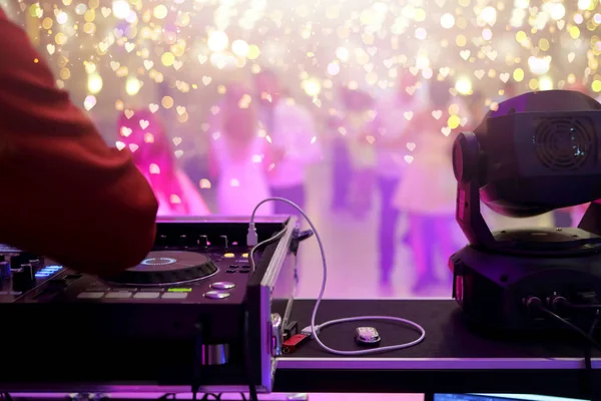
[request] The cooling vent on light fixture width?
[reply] approximately 0.1m
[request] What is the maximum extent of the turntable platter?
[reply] approximately 0.2m
